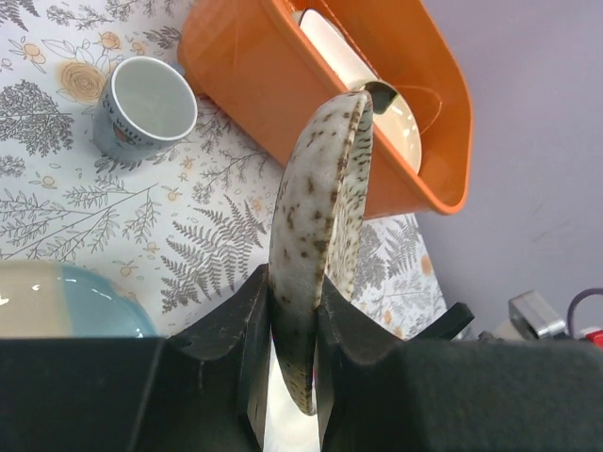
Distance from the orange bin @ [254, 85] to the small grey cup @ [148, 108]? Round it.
~10 cm

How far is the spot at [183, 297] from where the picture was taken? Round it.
~36 cm

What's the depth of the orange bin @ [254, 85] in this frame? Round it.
~36 cm

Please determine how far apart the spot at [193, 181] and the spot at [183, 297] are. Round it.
~12 cm

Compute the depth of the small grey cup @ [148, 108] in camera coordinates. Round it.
~31 cm

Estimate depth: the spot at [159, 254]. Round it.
~35 cm

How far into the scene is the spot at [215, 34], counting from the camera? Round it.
~34 cm

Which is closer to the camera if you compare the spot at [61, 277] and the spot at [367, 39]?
the spot at [61, 277]

